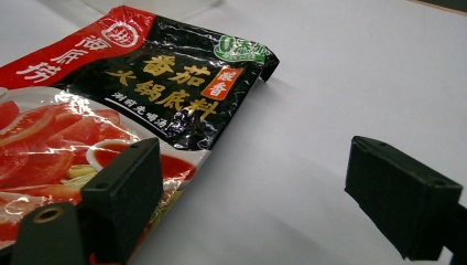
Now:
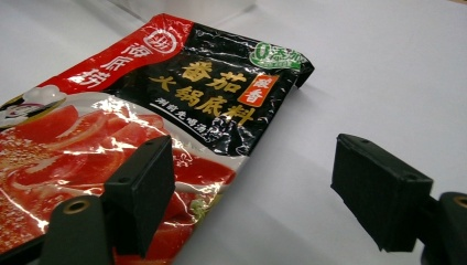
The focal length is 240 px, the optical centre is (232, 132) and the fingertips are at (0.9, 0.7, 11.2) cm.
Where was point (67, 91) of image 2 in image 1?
[9, 86]
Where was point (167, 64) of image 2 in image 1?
[127, 58]
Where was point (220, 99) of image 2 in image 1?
[183, 93]
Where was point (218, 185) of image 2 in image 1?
[178, 181]
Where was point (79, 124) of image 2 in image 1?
[20, 121]
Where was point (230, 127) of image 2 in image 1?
[192, 121]
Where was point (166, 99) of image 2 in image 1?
[124, 94]
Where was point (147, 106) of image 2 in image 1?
[102, 101]
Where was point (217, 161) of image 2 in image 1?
[177, 156]
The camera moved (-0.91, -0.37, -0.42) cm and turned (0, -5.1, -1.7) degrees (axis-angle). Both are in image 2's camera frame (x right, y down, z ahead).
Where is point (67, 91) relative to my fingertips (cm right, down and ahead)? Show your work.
In image 1: (9, 86)
Lens distortion: small
With the camera's turn undone = (9, 86) rotated by (0, 5.1, 1.7) degrees = (47, 84)
Shift in x = 47 − 67 = -20 px
Pixels from centre = 47 − 232 = -185 px
Depth = (focal length × move right − pixels from centre × move ahead) ÷ shift = (240 × (-0.91) − (-185) × (-0.42)) ÷ (-20) = (-218.4 − 77.7) ÷ (-20) = -296.1 ÷ (-20) = 14.8 cm
Right of the camera = (x − centre x) × depth ÷ focal length = (67 − 232) × 14.8 ÷ 240 = -10.2 cm
Down from the camera = (y − centre y) × depth ÷ focal length = (91 − 132) × 14.8 ÷ 240 = -2.5 cm
From the fingertips = (right, down, depth) − fingertips = (-10.2, -2.5, 14.8) − (0.9, 0.7, 11.2) = (-11.1, -3.2, 3.6) cm
Between the fingers? no
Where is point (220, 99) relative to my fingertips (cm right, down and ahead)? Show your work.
In image 1: (183, 93)
Lens distortion: small
With the camera's turn undone = (183, 93) rotated by (0, 5.1, 1.7) degrees = (206, 92)
Shift in x = 206 − 220 = -14 px
Pixels from centre = 206 − 232 = -26 px
Depth = (focal length × move right − pixels from centre × move ahead) ÷ shift = (240 × (-0.91) − (-26) × (-0.42)) ÷ (-14) = (-218.4 − 10.92) ÷ (-14) = -229.32 ÷ (-14) = 16.4 cm
Right of the camera = (x − centre x) × depth ÷ focal length = (220 − 232) × 16.4 ÷ 240 = -0.8 cm
Down from the camera = (y − centre y) × depth ÷ focal length = (99 − 132) × 16.4 ÷ 240 = -2.3 cm
From the fingertips = (right, down, depth) − fingertips = (-0.8, -2.3, 16.4) − (0.9, 0.7, 11.2) = (-1.7, -3.0, 5.2) cm
Between the fingers? no
